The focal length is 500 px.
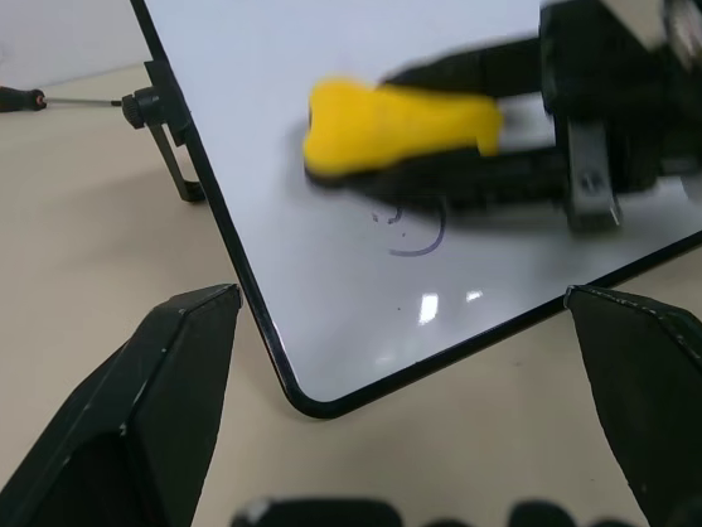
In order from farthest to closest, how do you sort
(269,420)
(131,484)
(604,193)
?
(269,420) → (604,193) → (131,484)

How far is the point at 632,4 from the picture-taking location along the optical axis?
0.102 metres

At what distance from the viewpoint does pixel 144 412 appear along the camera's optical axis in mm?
63

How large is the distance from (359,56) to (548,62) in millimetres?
83

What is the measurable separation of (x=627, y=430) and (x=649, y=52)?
0.096 metres

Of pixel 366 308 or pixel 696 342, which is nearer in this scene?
pixel 696 342

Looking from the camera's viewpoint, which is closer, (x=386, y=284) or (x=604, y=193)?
(x=604, y=193)

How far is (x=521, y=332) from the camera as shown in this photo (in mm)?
178

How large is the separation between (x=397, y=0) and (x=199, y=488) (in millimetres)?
200

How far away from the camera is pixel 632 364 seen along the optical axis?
0.265 feet

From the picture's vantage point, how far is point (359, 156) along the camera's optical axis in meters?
0.170

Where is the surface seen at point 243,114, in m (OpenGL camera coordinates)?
(-0.040, 0.055, -0.185)

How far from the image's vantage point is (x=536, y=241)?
181 millimetres

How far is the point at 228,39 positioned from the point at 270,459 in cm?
15.4

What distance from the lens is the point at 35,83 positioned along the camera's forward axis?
38.7cm

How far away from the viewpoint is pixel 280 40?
195 mm

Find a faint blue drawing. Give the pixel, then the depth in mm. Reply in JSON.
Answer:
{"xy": [415, 225], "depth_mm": 179}

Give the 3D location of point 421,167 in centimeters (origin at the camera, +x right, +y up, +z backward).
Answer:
(2.3, 3.2, -16.3)
